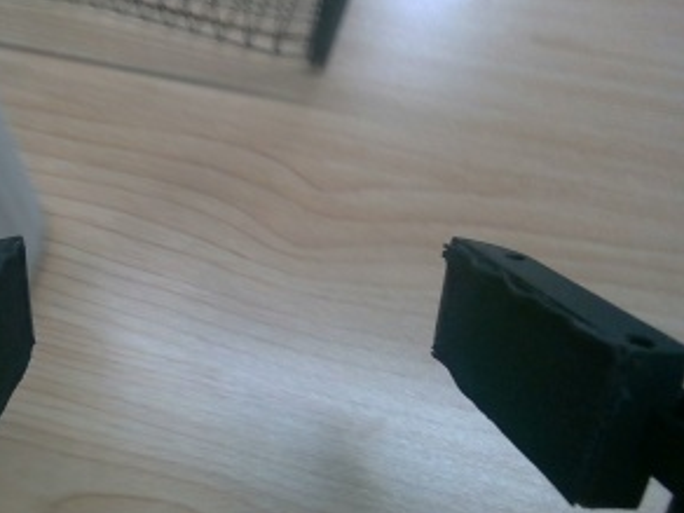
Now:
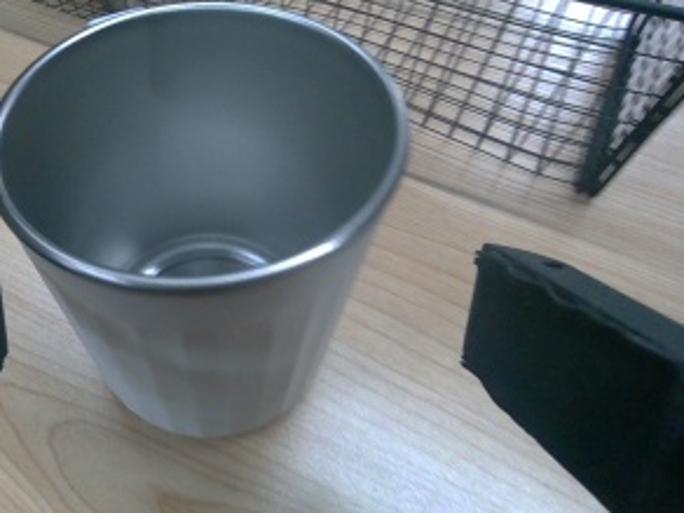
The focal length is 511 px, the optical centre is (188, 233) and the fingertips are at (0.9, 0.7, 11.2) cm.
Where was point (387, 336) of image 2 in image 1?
[120, 232]
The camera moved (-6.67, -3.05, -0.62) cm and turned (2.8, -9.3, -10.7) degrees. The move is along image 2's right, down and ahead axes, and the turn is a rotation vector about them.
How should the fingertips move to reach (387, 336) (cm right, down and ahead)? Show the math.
Same point in image 1: (120, 232)
Lens distortion: small
Without the rotation = (120, 232) rotated by (-2.8, 9.3, 10.7) degrees = (202, 252)
Parallax in x = 202 − 387 = -185 px
Pixels from centre = 202 − 188 = 14 px
Depth = (focal length × move right − pixels from centre × move ahead) / parallax = (511 × (-6.67) − 14 × (-0.62)) / (-185) = (-3408.37 − (-8.68)) / (-185) = -3399.69 / (-185) = 18.4 cm
Right of the camera = (x − centre x) × depth / focal length = (387 − 188) × 18.4 / 511 = 7.2 cm
Down from the camera = (y − centre y) × depth / focal length = (336 − 233) × 18.4 / 511 = 3.7 cm
From the fingertips = (right, down, depth) − fingertips = (7.2, 3.7, 18.4) − (0.9, 0.7, 11.2) = (6.3, 3.0, 7.2) cm
If I closed now, would that point be between the fingertips? no
